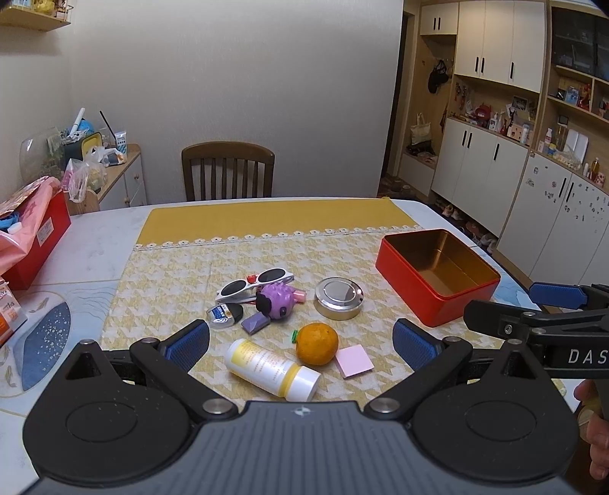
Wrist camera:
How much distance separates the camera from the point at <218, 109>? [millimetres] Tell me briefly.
Around 1116 mm.
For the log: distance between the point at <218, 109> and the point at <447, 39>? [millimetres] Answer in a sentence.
That's roughly 2580 mm.
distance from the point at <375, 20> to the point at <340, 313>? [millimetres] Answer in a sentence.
That's roughly 1418 mm.
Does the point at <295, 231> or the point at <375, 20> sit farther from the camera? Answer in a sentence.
The point at <375, 20> is further.
